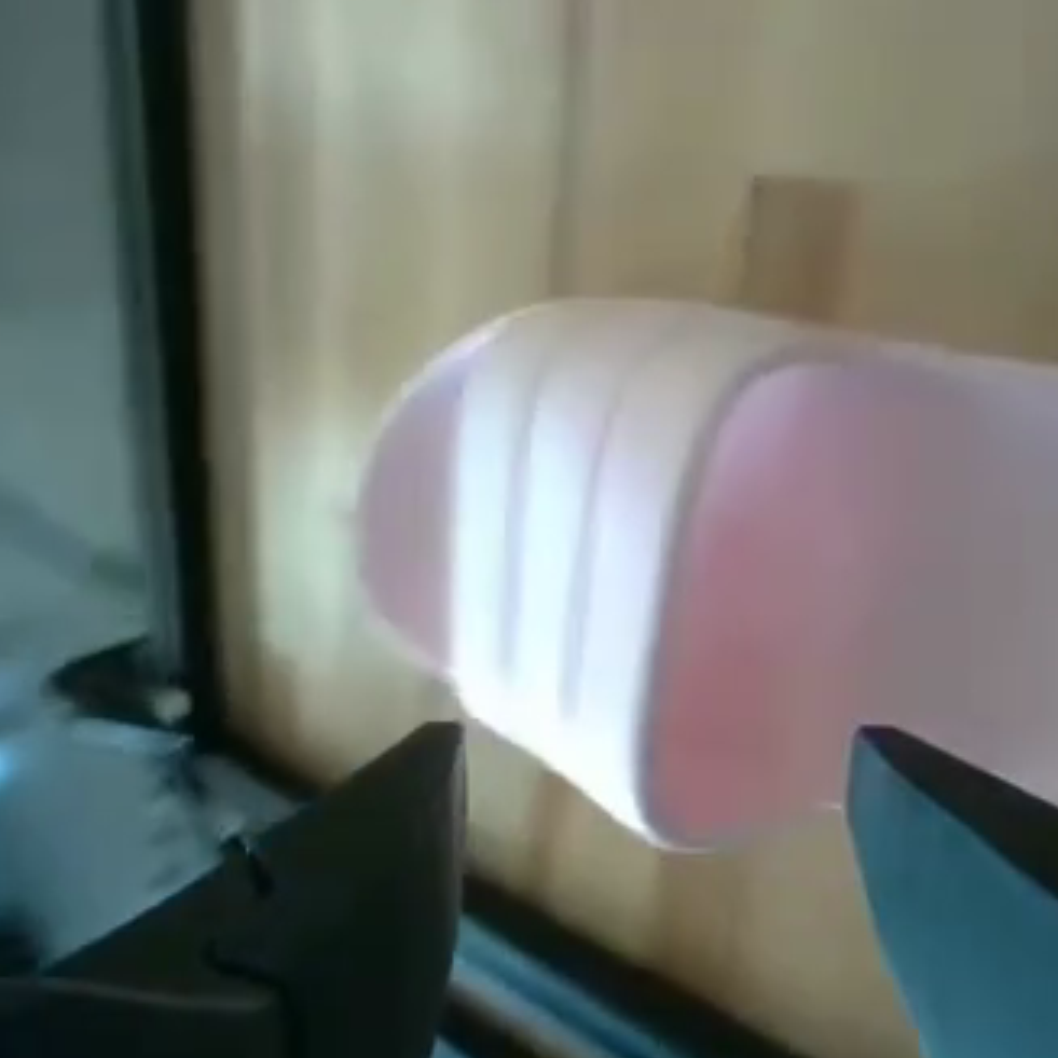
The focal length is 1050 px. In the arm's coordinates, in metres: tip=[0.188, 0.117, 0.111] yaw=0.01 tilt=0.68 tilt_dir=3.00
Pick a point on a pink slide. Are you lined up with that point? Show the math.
Pink slide: pixel (1043, 609)
Where the gripper would land if lowered vertically: (983, 579)
Gap right in the image: about 0.010 m
Gap up in the image: about -0.004 m
Image right, in the arm's axes = (cos(yaw), sin(yaw)) = (cos(0.01), sin(0.01)) = (1.000, 0.010)
Image up, in the arm's axes = (-sin(yaw), cos(yaw)) = (-0.010, 1.000)
Move = gap right * image right + gap up * image up = 0.010 * (1.000, 0.010) + (-0.004) * (-0.010, 1.000) = (0.010, -0.004) m
Goal = tip + move = (0.188, 0.117) + (0.010, -0.004) = (0.198, 0.113) m
Distance to move = sqrt(0.010^2 + (-0.004)^2) = 0.011 m
Lined up (within 0.02 m)? 0.011 < 0.02, so yes
